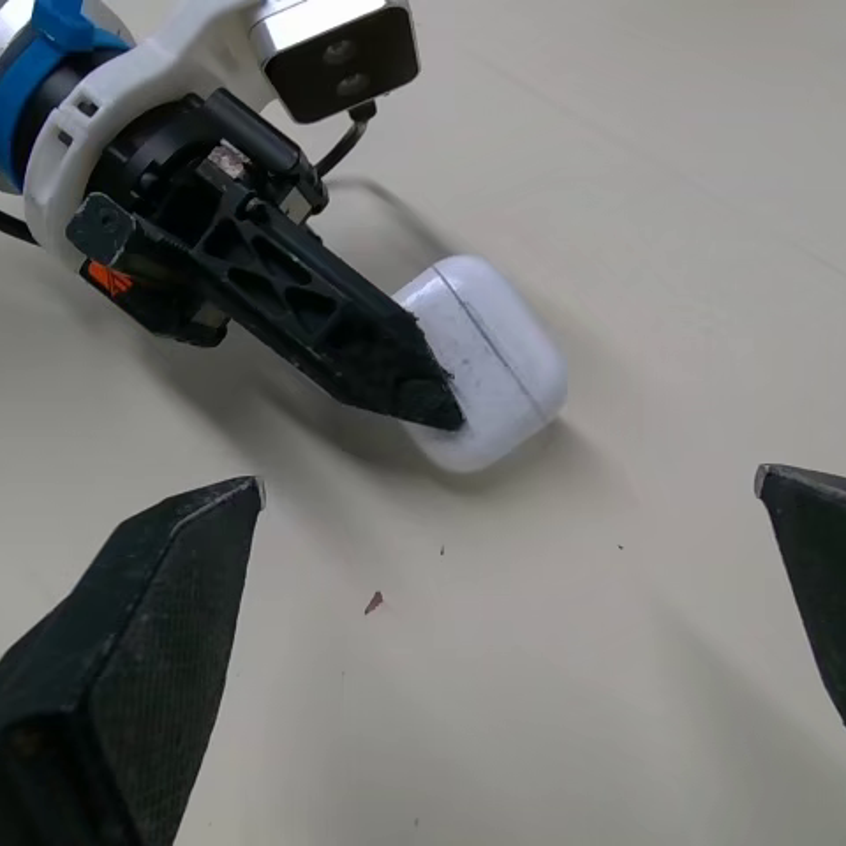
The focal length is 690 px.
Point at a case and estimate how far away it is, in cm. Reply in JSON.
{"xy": [487, 363], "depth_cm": 19.1}
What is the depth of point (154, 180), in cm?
16.7
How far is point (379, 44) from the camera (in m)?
0.19
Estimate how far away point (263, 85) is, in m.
0.19
